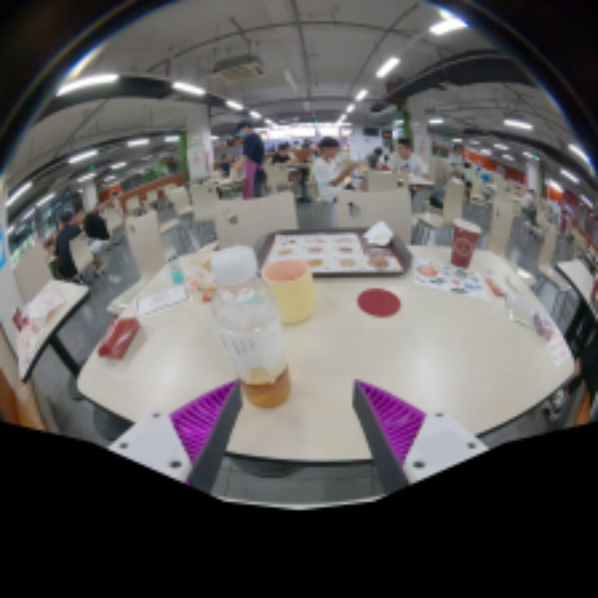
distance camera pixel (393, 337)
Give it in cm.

About 37.5 cm from the camera.

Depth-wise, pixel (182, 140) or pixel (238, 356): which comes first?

Pixel (238, 356) is in front.

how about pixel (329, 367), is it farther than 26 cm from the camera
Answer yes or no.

Yes.

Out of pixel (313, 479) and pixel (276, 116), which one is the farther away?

The farther one is pixel (276, 116).

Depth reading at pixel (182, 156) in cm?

580.7 cm, roughly.

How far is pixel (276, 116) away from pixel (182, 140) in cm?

Approximately 319.0 cm.

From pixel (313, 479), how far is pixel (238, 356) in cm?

Looks like 90.9 cm.

